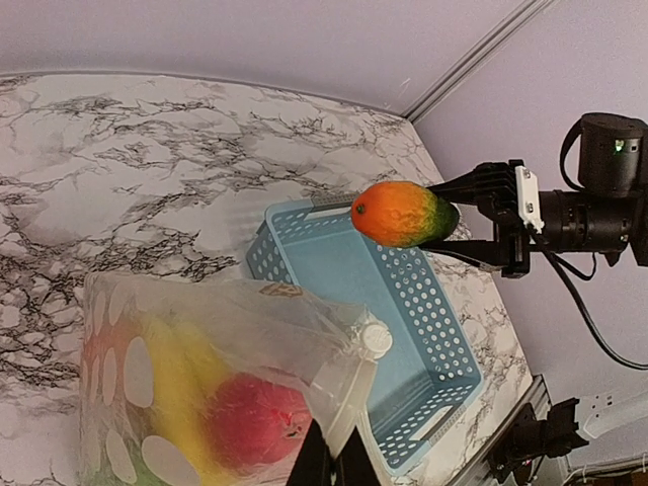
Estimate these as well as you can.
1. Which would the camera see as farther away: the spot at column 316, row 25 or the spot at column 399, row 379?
the spot at column 316, row 25
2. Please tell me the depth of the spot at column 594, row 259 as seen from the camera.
21.7 inches
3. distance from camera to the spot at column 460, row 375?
16.6 inches
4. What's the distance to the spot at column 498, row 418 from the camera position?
20.3 inches
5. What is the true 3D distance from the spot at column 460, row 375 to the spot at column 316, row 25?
23.3 inches
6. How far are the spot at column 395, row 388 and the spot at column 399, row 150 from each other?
19.6 inches
